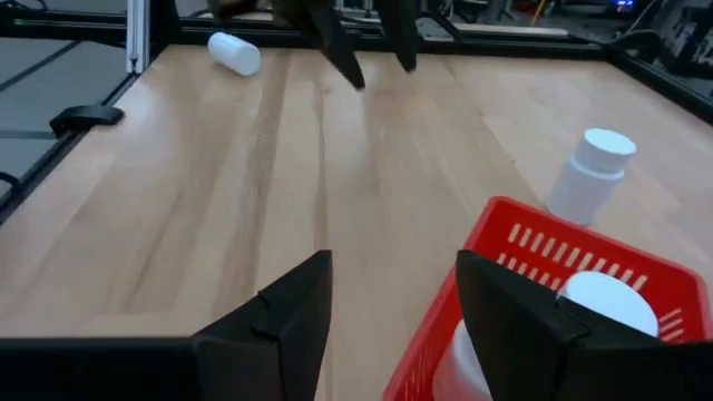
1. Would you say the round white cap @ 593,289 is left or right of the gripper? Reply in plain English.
To bring the tool in line with the round white cap @ 593,289, nudge it right.
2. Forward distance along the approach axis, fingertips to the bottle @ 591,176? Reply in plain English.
The bottle @ 591,176 lies ahead of the gripper tips, along the gripper axis, by 6.4 inches.
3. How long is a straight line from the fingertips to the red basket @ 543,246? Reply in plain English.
From the fingertips, the distance to the red basket comes to 6.1 inches.
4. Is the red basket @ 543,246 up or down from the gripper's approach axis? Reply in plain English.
To aim directly at the red basket @ 543,246, the end effector must shift, in its own frame, down.
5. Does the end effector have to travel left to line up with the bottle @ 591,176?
Nope.
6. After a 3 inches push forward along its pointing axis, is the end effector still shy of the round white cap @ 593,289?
Nope.
